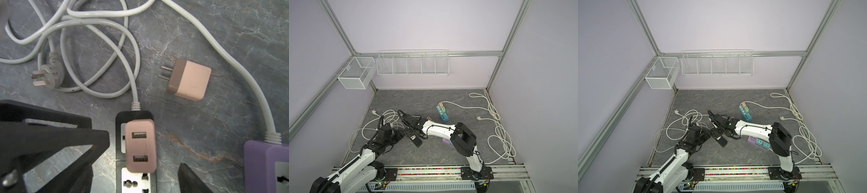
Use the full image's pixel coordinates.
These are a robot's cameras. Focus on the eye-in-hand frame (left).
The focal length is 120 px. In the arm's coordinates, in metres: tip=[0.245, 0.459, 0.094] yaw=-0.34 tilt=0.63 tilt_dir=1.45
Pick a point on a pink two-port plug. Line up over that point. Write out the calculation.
Pink two-port plug: pixel (140, 145)
Where the gripper would land: (134, 167)
Gap right in the image ≈ 0.006 m
Gap up in the image ≈ 0.017 m
Image right, in the arm's axes = (cos(yaw), sin(yaw)) = (cos(-0.34), sin(-0.34)) = (0.943, -0.333)
Image up, in the arm's axes = (-sin(yaw), cos(yaw)) = (0.333, 0.943)
Move = gap right * image right + gap up * image up = 0.006 * (0.943, -0.333) + 0.017 * (0.333, 0.943) = (0.011, 0.014) m
Target = tip + move = (0.245, 0.459) + (0.011, 0.014) = (0.256, 0.473) m
Length of the move = sqrt(0.011^2 + 0.014^2) = 0.018 m
Already lined up (within 0.02 m)? 0.018 < 0.02, so yes
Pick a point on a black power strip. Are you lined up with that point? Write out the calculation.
Black power strip: pixel (136, 185)
Where the gripper would land: (134, 167)
Gap right in the image ≈ -0.005 m
Gap up in the image ≈ -0.035 m
Image right, in the arm's axes = (cos(yaw), sin(yaw)) = (cos(-0.34), sin(-0.34)) = (0.943, -0.333)
Image up, in the arm's axes = (-sin(yaw), cos(yaw)) = (0.333, 0.943)
Move = gap right * image right + gap up * image up = -0.005 * (0.943, -0.333) + (-0.035) * (0.333, 0.943) = (-0.016, -0.031) m
Target = tip + move = (0.245, 0.459) + (-0.016, -0.031) = (0.229, 0.428) m
Length of the move = sqrt((-0.016)^2 + (-0.031)^2) = 0.035 m
Lined up (within 0.02 m)? 0.035 >= 0.02, so no
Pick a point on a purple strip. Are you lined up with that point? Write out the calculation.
Purple strip: pixel (261, 166)
Where the gripper would land: (134, 167)
Gap right in the image ≈ 0.132 m
Gap up in the image ≈ -0.010 m
Image right, in the arm's axes = (cos(yaw), sin(yaw)) = (cos(-0.34), sin(-0.34)) = (0.943, -0.333)
Image up, in the arm's axes = (-sin(yaw), cos(yaw)) = (0.333, 0.943)
Move = gap right * image right + gap up * image up = 0.132 * (0.943, -0.333) + (-0.010) * (0.333, 0.943) = (0.121, -0.053) m
Target = tip + move = (0.245, 0.459) + (0.121, -0.053) = (0.366, 0.406) m
Length of the move = sqrt(0.121^2 + (-0.053)^2) = 0.132 m
Lined up (within 0.02 m)? 0.132 >= 0.02, so no
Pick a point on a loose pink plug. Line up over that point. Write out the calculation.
Loose pink plug: pixel (189, 81)
Where the gripper would land: (134, 167)
Gap right in the image ≈ 0.063 m
Gap up in the image ≈ 0.082 m
Image right, in the arm's axes = (cos(yaw), sin(yaw)) = (cos(-0.34), sin(-0.34)) = (0.943, -0.333)
Image up, in the arm's axes = (-sin(yaw), cos(yaw)) = (0.333, 0.943)
Move = gap right * image right + gap up * image up = 0.063 * (0.943, -0.333) + 0.082 * (0.333, 0.943) = (0.087, 0.056) m
Target = tip + move = (0.245, 0.459) + (0.087, 0.056) = (0.332, 0.515) m
Length of the move = sqrt(0.087^2 + 0.056^2) = 0.103 m
Already lined up (within 0.02 m)? 0.103 >= 0.02, so no
